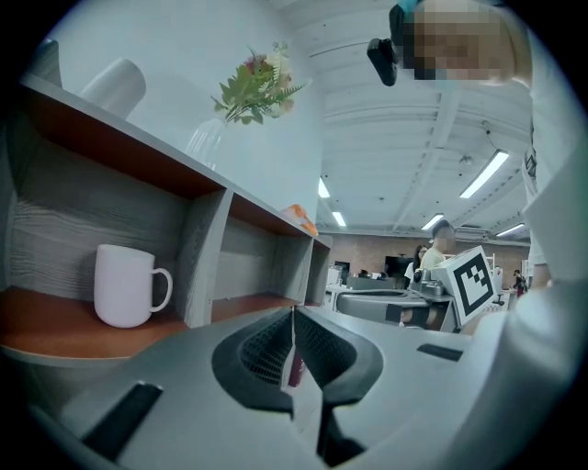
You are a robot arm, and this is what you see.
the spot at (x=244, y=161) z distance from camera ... 34 cm
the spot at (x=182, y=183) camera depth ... 16 cm
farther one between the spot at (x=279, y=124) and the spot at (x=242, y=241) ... the spot at (x=279, y=124)
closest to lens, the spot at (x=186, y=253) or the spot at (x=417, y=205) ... the spot at (x=186, y=253)
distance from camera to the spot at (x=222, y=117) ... 19 cm
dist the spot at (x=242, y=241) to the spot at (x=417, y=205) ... 434 cm
